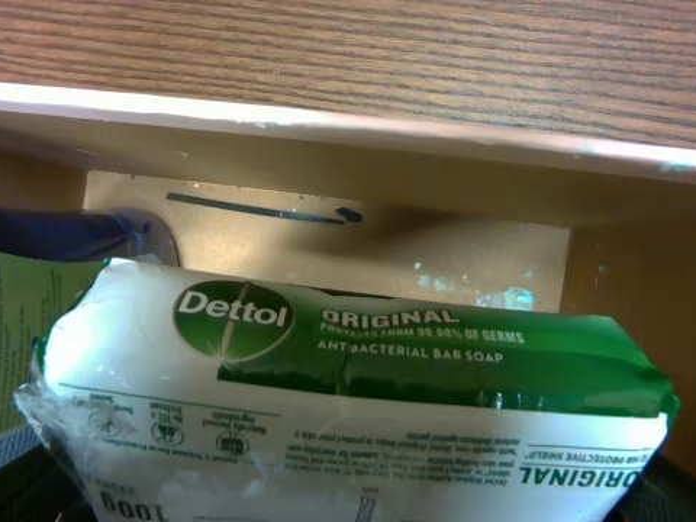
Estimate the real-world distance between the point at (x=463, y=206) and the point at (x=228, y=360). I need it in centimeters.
10.1
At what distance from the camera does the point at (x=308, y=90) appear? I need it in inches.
6.9
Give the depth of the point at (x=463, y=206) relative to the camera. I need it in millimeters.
146
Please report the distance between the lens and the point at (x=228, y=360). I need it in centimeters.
6.5
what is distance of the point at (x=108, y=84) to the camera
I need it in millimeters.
183
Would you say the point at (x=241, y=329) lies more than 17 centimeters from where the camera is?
no
